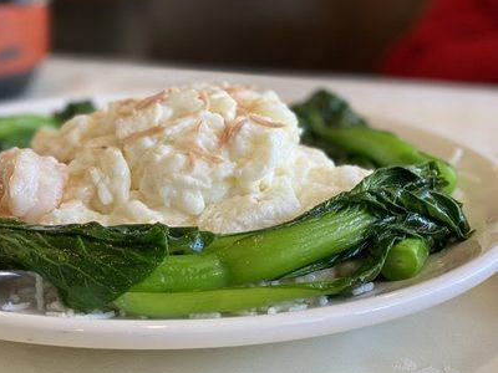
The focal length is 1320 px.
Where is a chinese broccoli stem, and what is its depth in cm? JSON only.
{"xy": [262, 254], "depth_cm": 53.0}
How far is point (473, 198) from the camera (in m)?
0.628
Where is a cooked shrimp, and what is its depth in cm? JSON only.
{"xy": [26, 184], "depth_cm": 56.1}
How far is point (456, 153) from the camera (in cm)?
67.6
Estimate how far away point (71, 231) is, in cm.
53.2
